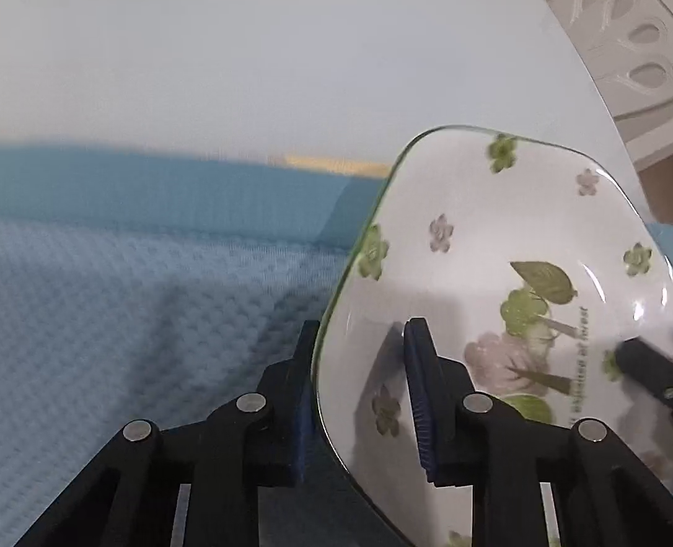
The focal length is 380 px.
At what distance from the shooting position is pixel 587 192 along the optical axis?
0.153 meters

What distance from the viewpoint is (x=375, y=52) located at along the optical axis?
0.192 meters

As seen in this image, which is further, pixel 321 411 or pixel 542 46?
pixel 542 46

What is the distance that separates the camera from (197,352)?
112mm

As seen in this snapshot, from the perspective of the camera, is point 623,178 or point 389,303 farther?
point 623,178

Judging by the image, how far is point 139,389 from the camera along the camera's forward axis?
0.342 ft

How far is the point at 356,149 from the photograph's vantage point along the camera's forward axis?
16.4 centimetres

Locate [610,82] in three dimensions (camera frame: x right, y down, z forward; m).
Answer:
(0.321, -0.217, 0.319)

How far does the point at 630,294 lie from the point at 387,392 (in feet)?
0.464

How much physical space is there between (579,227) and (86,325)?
8.32 inches

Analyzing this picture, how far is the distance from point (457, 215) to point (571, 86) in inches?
8.71

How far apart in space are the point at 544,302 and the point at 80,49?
0.892ft

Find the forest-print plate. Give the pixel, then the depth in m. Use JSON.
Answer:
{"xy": [502, 266], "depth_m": 0.152}

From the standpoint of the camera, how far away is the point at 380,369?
0.378ft

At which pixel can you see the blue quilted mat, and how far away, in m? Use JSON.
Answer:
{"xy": [56, 315], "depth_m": 0.102}

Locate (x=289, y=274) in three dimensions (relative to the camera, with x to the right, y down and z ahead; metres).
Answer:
(-0.016, 0.001, 0.126)

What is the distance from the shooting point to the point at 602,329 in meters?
0.151

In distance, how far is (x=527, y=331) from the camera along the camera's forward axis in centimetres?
14.6

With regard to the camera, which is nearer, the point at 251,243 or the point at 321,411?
the point at 321,411
